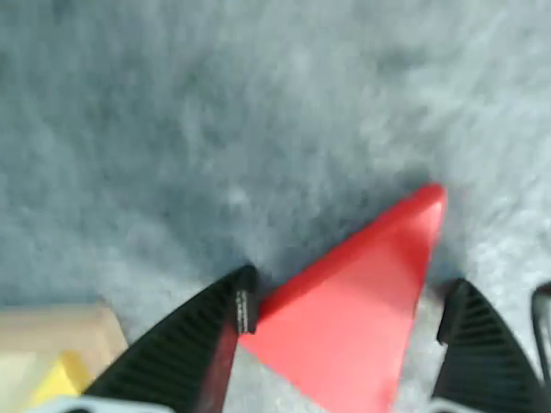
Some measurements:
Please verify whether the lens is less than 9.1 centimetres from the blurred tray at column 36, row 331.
no

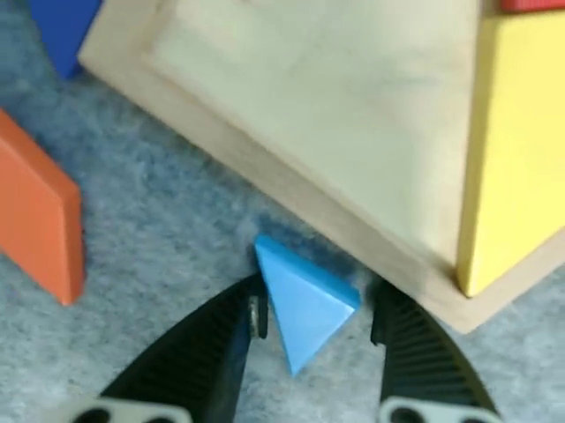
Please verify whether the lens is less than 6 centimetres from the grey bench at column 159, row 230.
no

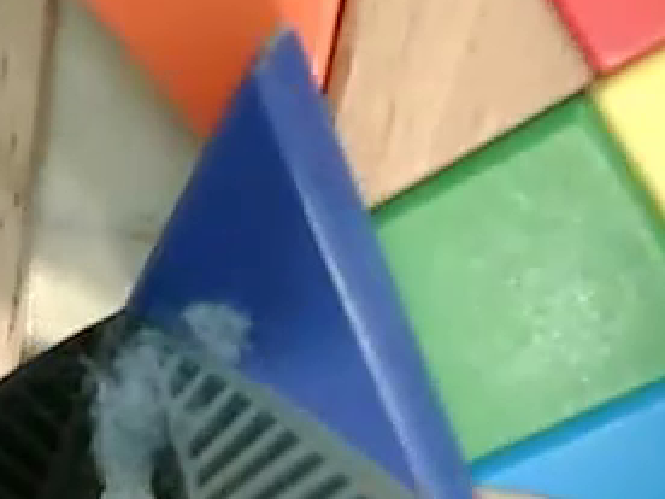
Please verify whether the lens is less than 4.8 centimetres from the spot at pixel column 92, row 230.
no

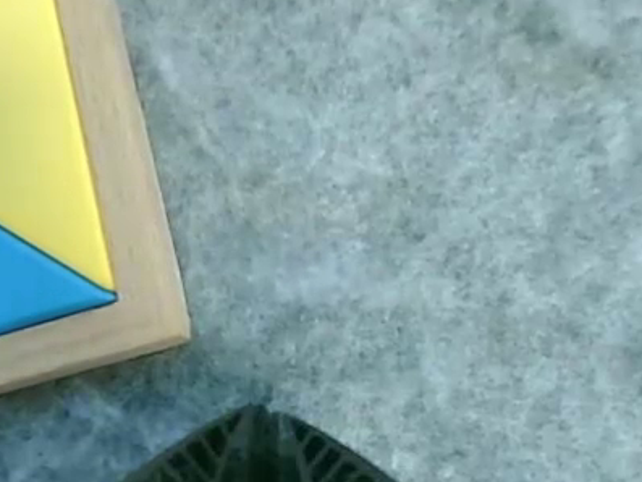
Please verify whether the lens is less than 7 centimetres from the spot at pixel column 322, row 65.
no

